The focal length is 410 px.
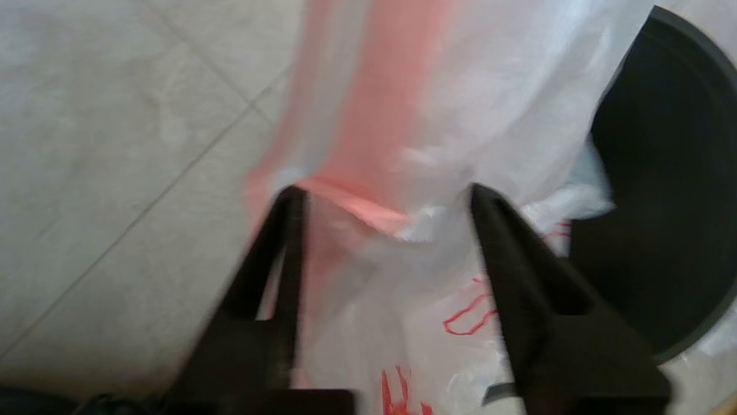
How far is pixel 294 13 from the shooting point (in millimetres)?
488

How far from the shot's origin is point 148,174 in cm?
47.1

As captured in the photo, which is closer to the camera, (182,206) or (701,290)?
(701,290)

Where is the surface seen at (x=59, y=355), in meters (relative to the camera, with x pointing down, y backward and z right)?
(0.175, -0.459, -0.365)

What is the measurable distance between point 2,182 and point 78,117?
11.3cm

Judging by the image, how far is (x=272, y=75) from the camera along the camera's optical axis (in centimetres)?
48.6

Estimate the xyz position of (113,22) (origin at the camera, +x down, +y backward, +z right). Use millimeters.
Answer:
(-217, -461, -300)

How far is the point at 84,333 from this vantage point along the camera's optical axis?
0.464m

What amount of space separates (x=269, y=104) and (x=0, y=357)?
0.429m

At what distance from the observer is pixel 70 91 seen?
1.498ft

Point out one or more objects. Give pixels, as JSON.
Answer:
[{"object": "new bag", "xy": [408, 109]}]

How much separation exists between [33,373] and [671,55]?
0.697 m

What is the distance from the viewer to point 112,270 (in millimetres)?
468

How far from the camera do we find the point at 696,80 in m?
0.287

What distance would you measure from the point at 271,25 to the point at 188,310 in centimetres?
36.0

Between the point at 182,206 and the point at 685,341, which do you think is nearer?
the point at 685,341

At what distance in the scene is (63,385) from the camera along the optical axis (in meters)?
0.458

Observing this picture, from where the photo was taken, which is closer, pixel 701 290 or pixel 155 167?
pixel 701 290
